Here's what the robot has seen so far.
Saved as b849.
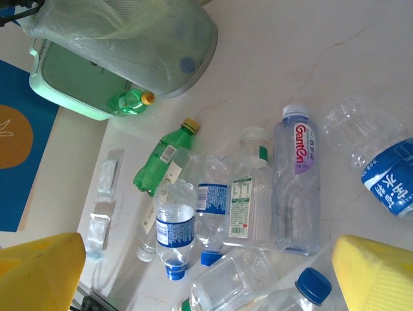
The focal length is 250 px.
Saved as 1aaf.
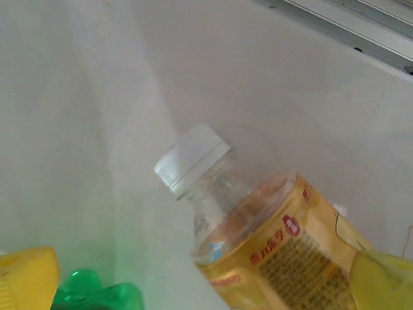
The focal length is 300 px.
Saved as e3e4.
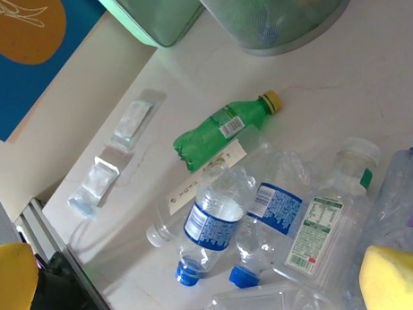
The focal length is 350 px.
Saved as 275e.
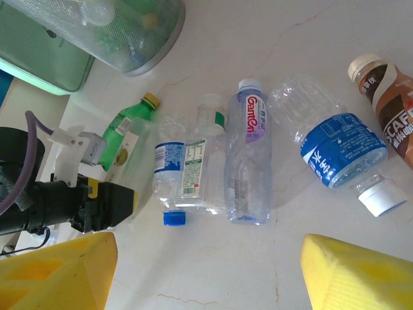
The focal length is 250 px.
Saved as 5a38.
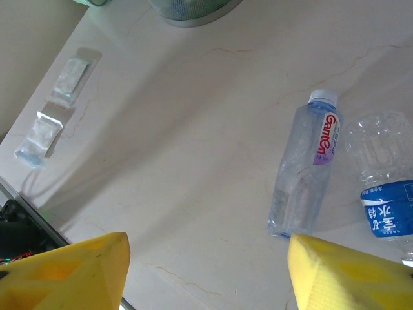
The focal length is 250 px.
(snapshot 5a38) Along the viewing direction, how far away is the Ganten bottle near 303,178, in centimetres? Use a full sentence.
The distance between the lens and the Ganten bottle near 303,178 is 27.3cm.
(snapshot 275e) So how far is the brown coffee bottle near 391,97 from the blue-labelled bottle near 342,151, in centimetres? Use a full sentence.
The distance of the brown coffee bottle near 391,97 from the blue-labelled bottle near 342,151 is about 6.9cm.
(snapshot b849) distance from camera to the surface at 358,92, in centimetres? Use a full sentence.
Along the camera's viewing axis, the surface at 358,92 is 31.8cm out.
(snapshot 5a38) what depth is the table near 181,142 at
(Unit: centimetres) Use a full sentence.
The estimated depth of the table near 181,142 from the camera is 40.2cm.
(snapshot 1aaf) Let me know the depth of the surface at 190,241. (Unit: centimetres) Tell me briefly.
The scene depth at the surface at 190,241 is 15.6cm.
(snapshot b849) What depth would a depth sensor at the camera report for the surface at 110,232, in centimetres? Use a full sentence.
Relative to the camera, the surface at 110,232 sits at a depth of 59.3cm.
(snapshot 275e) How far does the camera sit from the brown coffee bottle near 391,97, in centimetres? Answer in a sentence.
The distance from the camera to the brown coffee bottle near 391,97 comes out to 22.5cm.
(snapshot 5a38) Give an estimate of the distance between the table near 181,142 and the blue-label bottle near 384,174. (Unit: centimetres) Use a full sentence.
The table near 181,142 and the blue-label bottle near 384,174 sit about 26.7cm from each other.
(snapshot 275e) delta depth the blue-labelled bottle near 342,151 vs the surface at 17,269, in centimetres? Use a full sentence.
The camera's distance to the blue-labelled bottle near 342,151 is greater than its distance to the surface at 17,269 by 15.2cm.
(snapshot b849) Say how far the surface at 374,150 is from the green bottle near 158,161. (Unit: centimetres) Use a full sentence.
In the real scene, the surface at 374,150 and the green bottle near 158,161 are separated by 32.6cm, point to point.
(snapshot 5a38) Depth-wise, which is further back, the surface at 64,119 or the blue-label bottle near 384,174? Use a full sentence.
As for the surface at 64,119 and the blue-label bottle near 384,174, the farther away is the surface at 64,119.
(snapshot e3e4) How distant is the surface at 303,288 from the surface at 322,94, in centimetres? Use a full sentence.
Measured point to point, the surface at 322,94 and the surface at 303,288 are 26.4cm apart.
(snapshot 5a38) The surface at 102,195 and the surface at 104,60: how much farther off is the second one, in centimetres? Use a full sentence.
Relative to the surface at 102,195, the surface at 104,60 is further back by 11.0cm.
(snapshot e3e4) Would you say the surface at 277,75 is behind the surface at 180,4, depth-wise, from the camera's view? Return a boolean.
False
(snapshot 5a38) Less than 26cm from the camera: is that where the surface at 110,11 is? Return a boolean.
False
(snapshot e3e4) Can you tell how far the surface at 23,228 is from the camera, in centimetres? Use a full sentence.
By my estimate, the surface at 23,228 is 75.4cm from the camera.
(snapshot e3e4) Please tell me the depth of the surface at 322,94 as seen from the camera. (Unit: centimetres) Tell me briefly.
The surface at 322,94 sits 47.9cm from the camera.
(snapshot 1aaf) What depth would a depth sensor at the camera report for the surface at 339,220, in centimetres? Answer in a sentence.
The distance from the camera to the surface at 339,220 comes out to 10.9cm.
